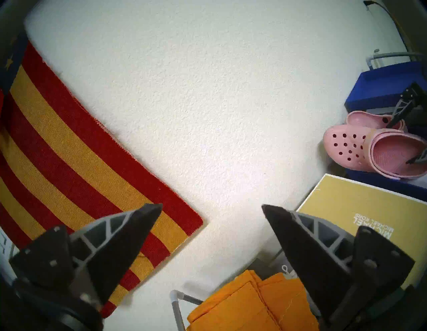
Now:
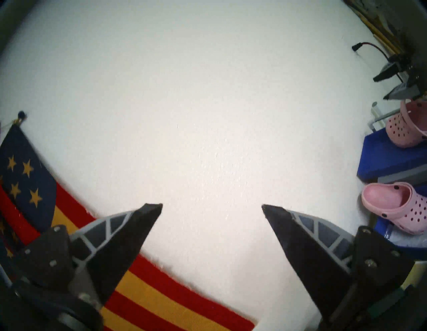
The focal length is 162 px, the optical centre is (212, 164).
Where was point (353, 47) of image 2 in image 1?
[365, 2]
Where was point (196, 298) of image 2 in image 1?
[141, 172]
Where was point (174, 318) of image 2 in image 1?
[115, 195]
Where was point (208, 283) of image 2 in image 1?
[158, 160]
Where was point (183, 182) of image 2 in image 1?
[147, 41]
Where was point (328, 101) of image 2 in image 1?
[329, 22]
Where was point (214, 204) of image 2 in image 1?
[178, 74]
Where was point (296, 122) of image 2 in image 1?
[291, 22]
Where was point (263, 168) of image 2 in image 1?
[244, 52]
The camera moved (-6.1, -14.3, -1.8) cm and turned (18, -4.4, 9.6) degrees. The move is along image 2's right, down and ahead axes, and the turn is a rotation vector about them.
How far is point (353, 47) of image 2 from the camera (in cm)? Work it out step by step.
Match in image 1: (365, 2)
Lens distortion: too large to triangulate
Depth by eye ≈ 59.3 cm
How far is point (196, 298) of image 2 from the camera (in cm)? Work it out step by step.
Match in image 1: (141, 172)
Lens distortion: too large to triangulate
Depth by eye ≈ 28.8 cm
